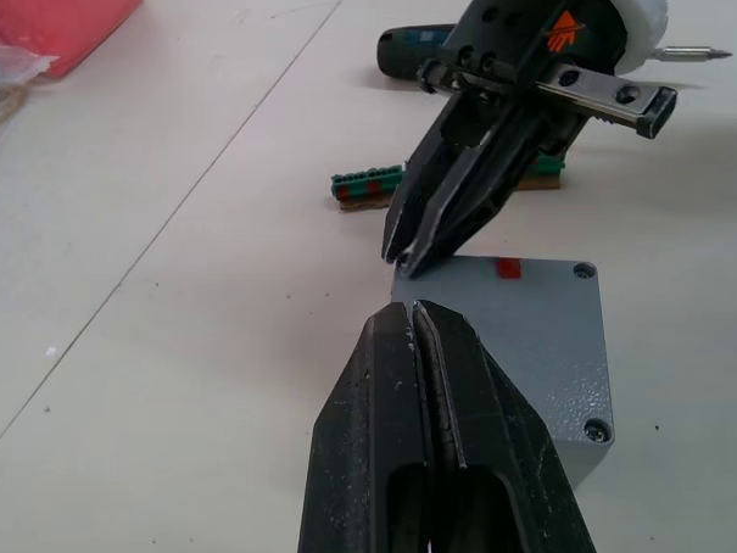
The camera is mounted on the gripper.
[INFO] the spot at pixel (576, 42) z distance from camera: 15.3 cm.
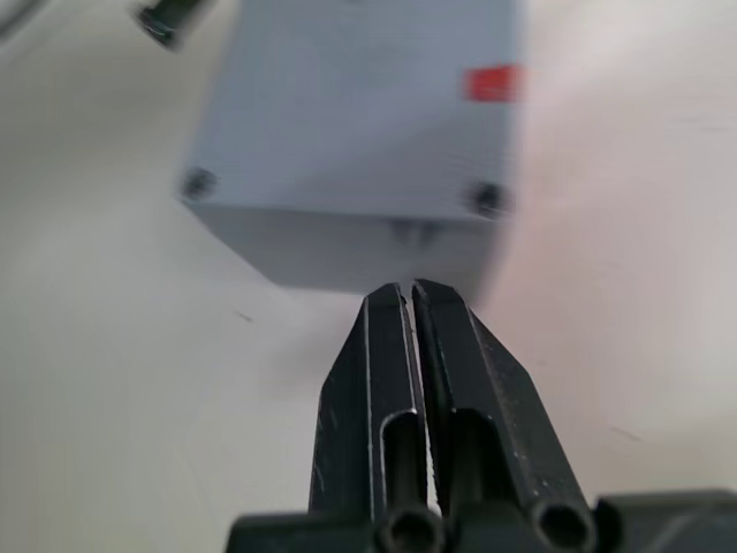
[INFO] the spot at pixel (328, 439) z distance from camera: 6.2 cm.
